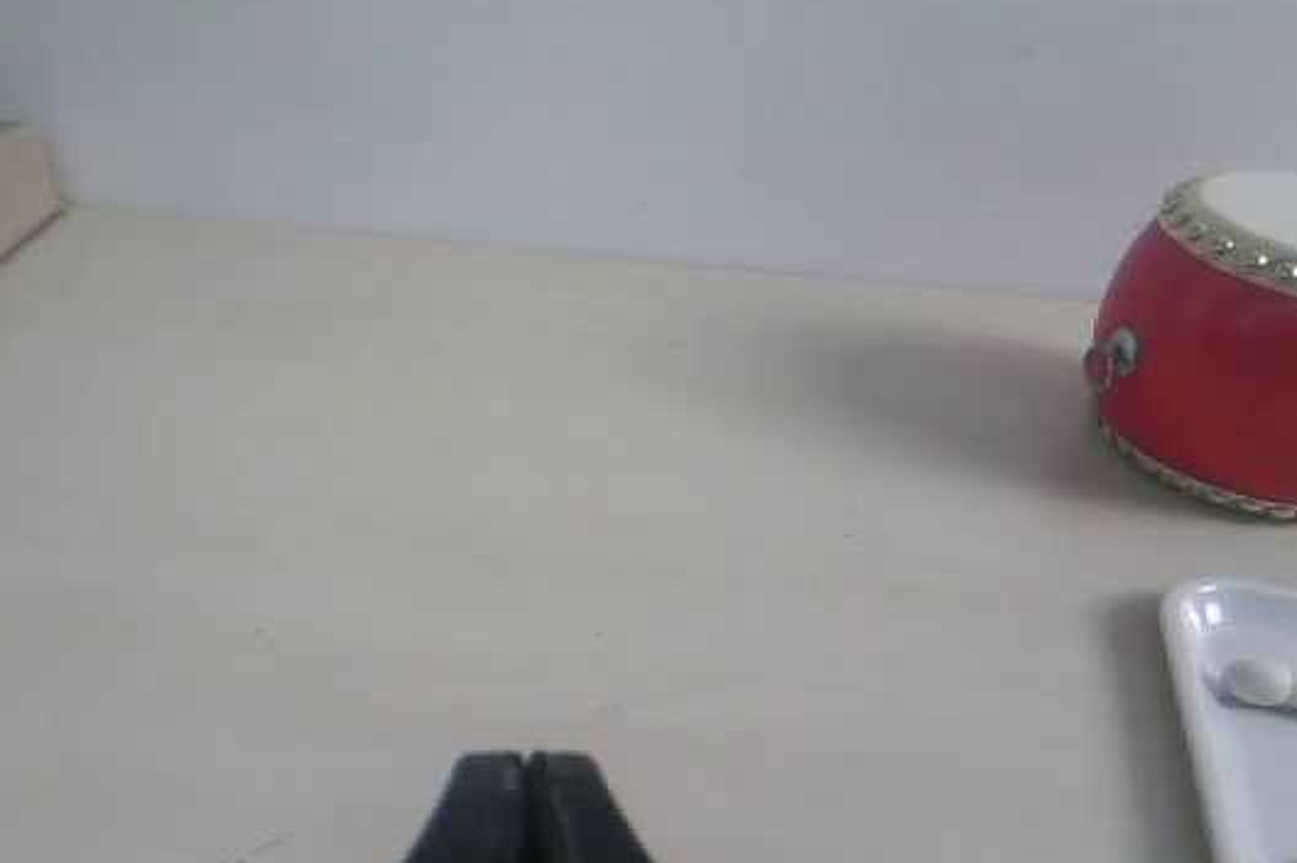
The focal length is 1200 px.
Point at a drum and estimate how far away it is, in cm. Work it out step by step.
Position in the image: (1202, 346)
Edges: (1198, 180), (1198, 496)
Apparent size = 496 - 180 = 316 px
Physical size ≈ 12.8 cm
Depth = focal length × physical size / apparent size = 1200 × 12.8 / 316 = 48.6 cm
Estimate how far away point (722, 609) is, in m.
0.42
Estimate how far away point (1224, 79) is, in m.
0.59
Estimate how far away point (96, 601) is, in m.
0.41
